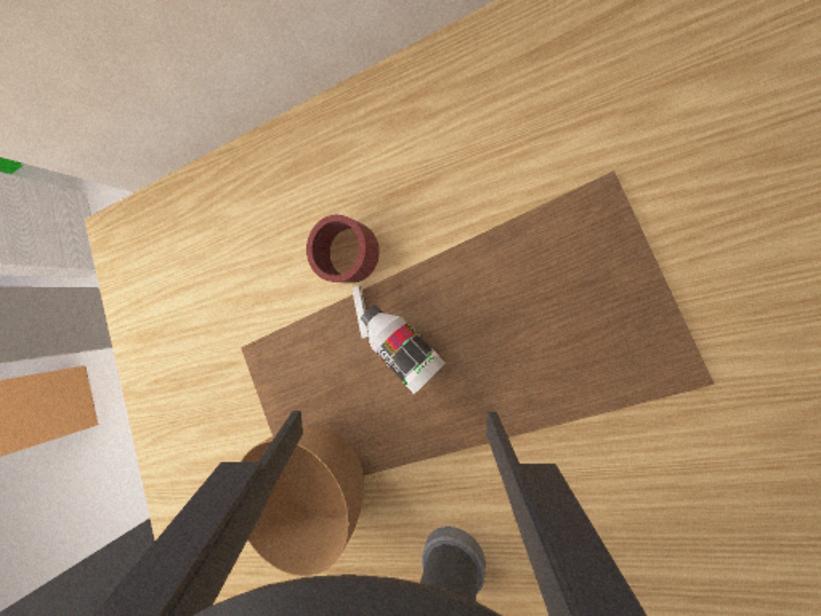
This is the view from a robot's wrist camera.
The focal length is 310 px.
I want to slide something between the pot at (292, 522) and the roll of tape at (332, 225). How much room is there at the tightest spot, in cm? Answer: 22.4
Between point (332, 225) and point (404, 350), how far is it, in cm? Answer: 21.2
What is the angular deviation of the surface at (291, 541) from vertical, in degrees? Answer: 10
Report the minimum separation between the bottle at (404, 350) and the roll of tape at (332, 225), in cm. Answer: 4.9
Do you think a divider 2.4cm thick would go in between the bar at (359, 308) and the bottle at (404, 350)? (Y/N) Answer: N
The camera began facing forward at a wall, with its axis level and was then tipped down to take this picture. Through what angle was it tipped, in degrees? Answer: 72
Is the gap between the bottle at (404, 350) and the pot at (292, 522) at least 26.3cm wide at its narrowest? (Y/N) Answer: N
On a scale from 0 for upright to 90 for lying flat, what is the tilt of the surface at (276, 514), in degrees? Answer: 15
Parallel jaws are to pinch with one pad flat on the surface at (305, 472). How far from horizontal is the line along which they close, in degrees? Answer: 90
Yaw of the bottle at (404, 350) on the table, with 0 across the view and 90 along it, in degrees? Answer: 44
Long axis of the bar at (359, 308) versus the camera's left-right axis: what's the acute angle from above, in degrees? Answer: 78
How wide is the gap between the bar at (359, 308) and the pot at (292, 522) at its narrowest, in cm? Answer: 15.6
